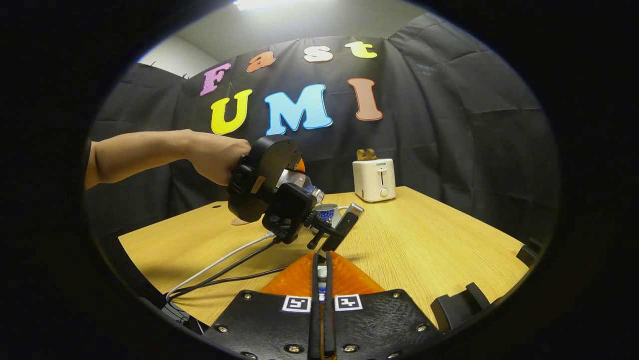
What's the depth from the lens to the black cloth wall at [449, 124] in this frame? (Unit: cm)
51.8cm.
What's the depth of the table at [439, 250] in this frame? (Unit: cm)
18.9cm.
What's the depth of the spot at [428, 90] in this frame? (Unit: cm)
56.7cm.
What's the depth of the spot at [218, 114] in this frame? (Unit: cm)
76.8cm.
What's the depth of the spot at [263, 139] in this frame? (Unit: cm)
16.6cm.
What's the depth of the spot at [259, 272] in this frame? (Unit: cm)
21.1cm.
